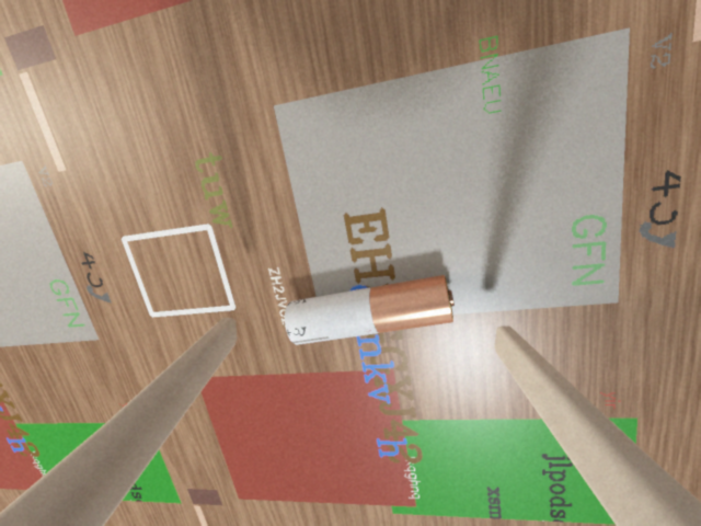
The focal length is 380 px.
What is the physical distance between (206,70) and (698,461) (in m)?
0.252

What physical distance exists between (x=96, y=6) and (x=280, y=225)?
0.105 meters

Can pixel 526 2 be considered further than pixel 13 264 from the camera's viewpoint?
No

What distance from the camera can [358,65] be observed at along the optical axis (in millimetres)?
133

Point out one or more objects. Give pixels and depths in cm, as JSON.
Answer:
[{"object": "battery", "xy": [370, 310], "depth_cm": 14.4}]

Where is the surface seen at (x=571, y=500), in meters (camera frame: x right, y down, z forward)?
(0.102, 0.110, 0.178)

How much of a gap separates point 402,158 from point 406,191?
12 millimetres

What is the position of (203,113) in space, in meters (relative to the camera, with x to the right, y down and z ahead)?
(-0.057, -0.058, 0.149)

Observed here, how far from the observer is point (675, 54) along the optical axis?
0.379 feet

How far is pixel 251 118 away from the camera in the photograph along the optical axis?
0.479 feet

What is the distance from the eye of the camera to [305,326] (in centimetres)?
15.1

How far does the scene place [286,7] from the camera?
0.131m

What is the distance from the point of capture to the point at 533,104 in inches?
5.00

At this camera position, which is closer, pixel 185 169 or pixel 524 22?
pixel 524 22

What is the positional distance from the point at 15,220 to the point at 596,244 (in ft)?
0.831

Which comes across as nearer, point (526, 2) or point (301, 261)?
point (526, 2)

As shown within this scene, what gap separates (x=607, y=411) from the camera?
15.9cm

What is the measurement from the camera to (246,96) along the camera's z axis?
14.4 centimetres
